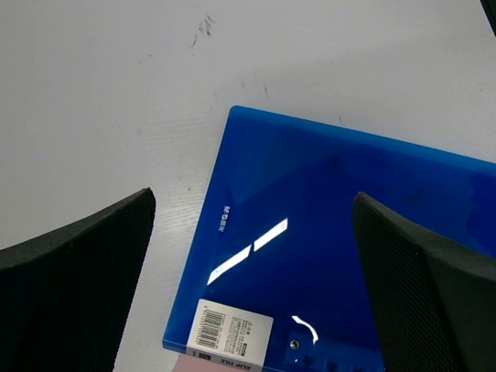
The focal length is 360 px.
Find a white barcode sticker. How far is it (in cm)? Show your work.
Position in the image: (228, 335)
Endpoints: (191, 326), (266, 346)
Apparent span = sqrt((266 - 191)^2 + (346 - 326)^2) = 78 px
Real span ≈ 7.0 cm
Distance = focal length * real span / apparent span = 360 * 7.0 / 78 = 32.3 cm
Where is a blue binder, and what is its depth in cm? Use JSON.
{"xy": [273, 253], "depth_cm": 34.3}
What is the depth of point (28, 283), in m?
0.072
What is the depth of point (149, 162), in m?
0.370
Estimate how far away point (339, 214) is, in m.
0.353
